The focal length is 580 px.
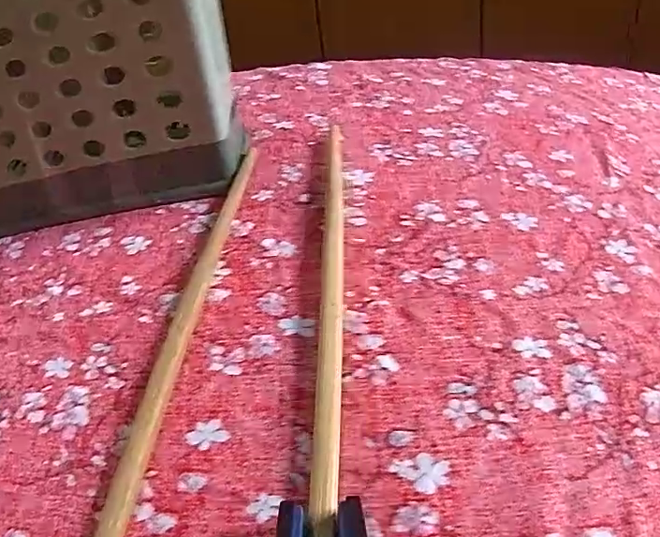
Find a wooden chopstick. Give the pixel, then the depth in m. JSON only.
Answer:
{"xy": [329, 328], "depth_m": 0.167}

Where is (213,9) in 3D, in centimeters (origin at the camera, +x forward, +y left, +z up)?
(20.6, 4.3, 10.2)

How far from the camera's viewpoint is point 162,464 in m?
0.141

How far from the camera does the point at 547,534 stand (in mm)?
117

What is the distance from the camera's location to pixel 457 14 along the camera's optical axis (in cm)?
126.4

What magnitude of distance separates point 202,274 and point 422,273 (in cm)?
7.3

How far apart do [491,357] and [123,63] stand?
0.162 meters

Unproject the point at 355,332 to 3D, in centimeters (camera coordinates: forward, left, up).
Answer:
(17.0, -0.7, -1.9)

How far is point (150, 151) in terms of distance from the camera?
222mm

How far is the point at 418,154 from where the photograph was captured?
0.247m

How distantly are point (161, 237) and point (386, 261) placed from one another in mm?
88

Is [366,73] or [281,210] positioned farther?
[366,73]

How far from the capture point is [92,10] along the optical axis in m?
0.180

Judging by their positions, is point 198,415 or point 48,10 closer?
point 198,415

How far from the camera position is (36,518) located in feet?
0.423

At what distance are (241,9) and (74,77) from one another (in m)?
1.174

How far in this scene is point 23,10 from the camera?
17.3 cm

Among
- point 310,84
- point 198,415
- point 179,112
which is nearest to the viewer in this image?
point 198,415
